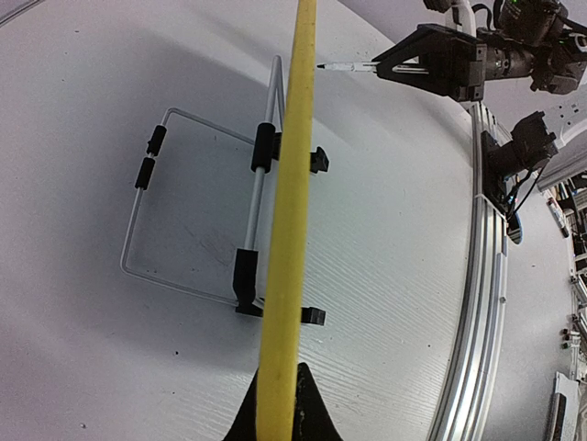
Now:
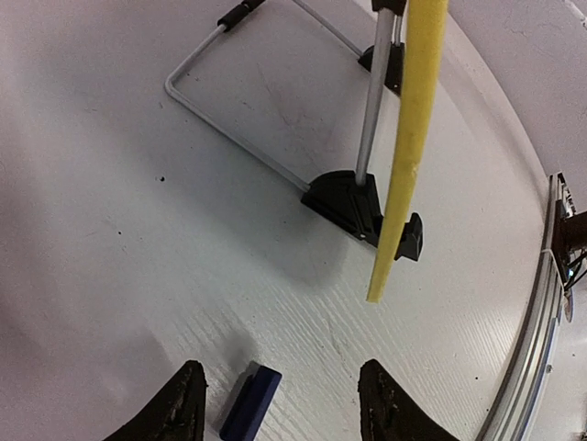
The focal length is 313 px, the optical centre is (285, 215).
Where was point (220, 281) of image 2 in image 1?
[235, 387]
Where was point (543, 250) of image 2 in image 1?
[475, 195]
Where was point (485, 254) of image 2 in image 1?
[411, 250]
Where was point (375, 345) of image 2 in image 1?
[338, 370]
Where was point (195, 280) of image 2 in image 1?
[223, 393]
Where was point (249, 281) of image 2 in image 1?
[250, 378]
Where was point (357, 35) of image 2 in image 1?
[247, 119]
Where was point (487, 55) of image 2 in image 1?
[377, 18]
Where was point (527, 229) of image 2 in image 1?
[453, 189]
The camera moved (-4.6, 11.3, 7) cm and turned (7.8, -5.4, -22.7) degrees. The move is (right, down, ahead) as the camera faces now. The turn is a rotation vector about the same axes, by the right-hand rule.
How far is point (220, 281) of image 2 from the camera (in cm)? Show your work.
Match in image 1: (235, 387)
Lens distortion: too large to triangulate
Depth ≈ 13.6 cm
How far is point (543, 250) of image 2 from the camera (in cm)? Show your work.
Match in image 1: (475, 195)
Lens distortion: too large to triangulate
Depth ≈ 36.3 cm
